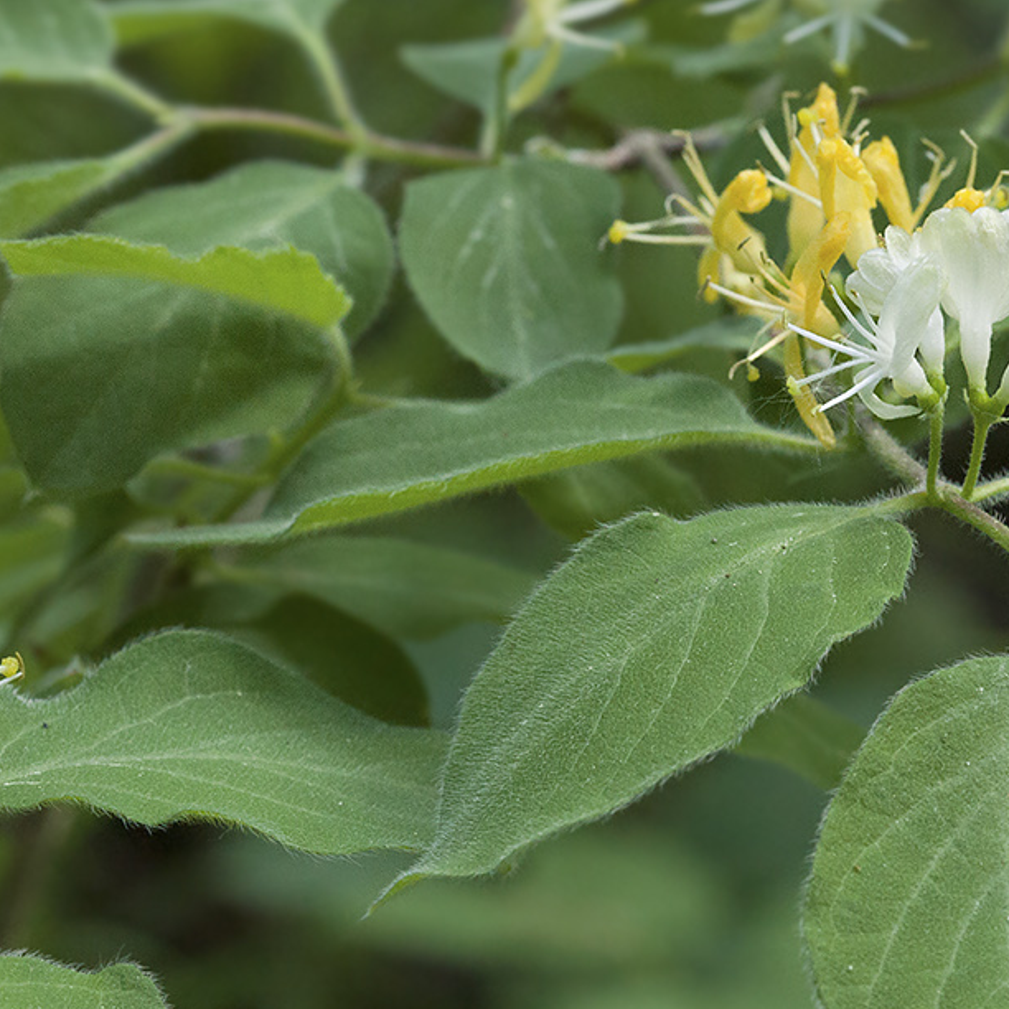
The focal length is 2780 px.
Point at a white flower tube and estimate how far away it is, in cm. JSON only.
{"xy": [981, 276], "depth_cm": 17.2}
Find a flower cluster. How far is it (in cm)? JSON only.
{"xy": [868, 272], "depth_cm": 17.6}
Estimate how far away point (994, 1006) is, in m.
0.147
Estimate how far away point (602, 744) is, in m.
0.155
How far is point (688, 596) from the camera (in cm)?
16.2
